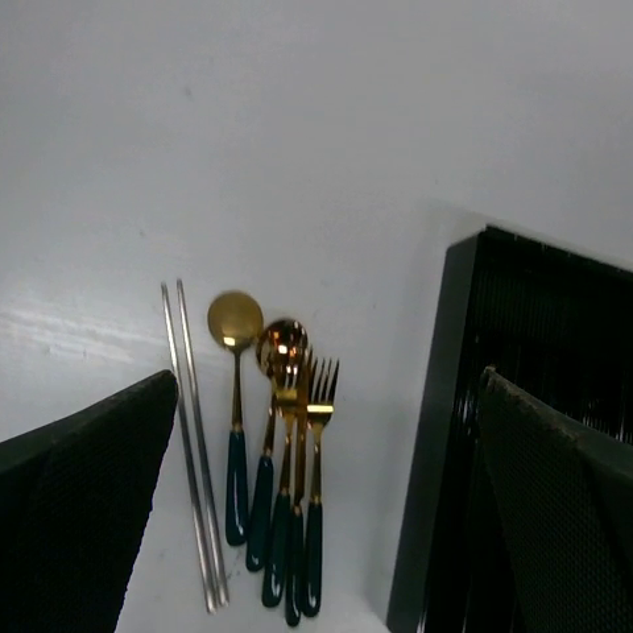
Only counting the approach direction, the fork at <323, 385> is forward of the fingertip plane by 13.5 centimeters.
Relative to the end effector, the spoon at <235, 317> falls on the left.
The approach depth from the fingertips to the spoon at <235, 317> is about 16.2 centimeters.
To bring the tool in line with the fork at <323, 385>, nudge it left.
